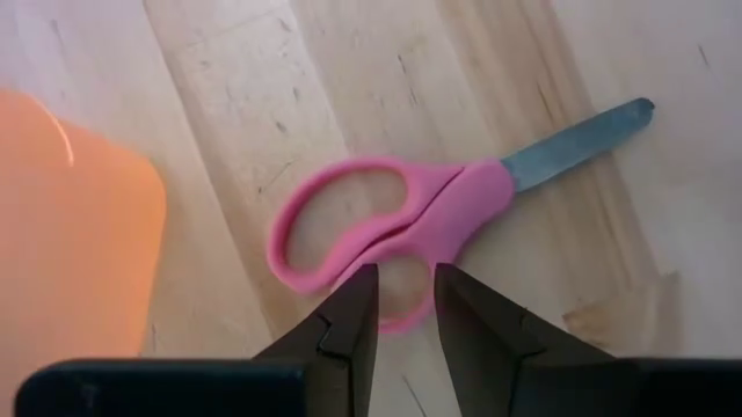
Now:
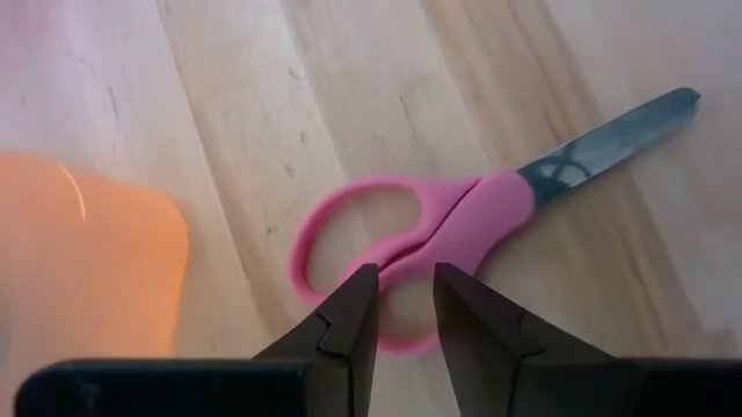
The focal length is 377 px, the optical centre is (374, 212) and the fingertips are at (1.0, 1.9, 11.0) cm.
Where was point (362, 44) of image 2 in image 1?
out of view
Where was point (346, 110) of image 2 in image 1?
[342, 66]
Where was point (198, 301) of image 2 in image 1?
[177, 265]
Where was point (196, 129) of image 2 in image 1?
[171, 79]
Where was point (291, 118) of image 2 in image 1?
[283, 72]
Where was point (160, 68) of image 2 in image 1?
[123, 8]
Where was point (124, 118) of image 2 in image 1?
[75, 61]
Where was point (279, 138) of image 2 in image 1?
[270, 93]
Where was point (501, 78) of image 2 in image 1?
[498, 45]
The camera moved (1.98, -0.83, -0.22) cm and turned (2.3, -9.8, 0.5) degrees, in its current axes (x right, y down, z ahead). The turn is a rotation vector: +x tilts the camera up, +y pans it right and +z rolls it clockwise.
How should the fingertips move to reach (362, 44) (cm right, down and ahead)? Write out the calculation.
Match in image 1: out of view, so can't triangulate
Estimated depth ≈ 12.6 cm
Right of the camera = (x − centre x) × depth ÷ focal length = (362 − 374) × 12.6 ÷ 377 = -0.4 cm
Down from the camera = (y − centre y) × depth ÷ focal length = (44 − 212) × 12.6 ÷ 377 = -5.6 cm
From the fingertips = (right, down, depth) − fingertips = (-0.4, -5.6, 12.6) − (1.0, 1.9, 11.0) = (-1.4, -7.5, 1.6) cm
Between the fingers? no
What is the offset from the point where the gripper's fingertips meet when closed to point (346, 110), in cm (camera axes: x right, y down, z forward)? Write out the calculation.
Match in image 1: (342, 66)
Lens distortion: small
With the camera's turn undone = (342, 66) rotated by (-2.3, 9.8, -0.5) degrees = (405, 83)
Disparity in x = 405 − 346 = 59 px
Pixels from centre = 405 − 374 = 31 px
Depth = (focal length × move right − pixels from centre × move ahead) ÷ disparity = (377 × 1.98 − 31 × (-0.22)) ÷ 59 = (746.46 − (-6.82)) ÷ 59 = 753.28 ÷ 59 = 12.8 cm
Right of the camera = (x − centre x) × depth ÷ focal length = (346 − 374) × 12.8 ÷ 377 = -1.0 cm
Down from the camera = (y − centre y) × depth ÷ focal length = (110 − 212) × 12.8 ÷ 377 = -3.5 cm
From the fingertips = (right, down, depth) − fingertips = (-1.0, -3.5, 12.8) − (1.0, 1.9, 11.0) = (-2.0, -5.4, 1.8) cm
Between the fingers? no
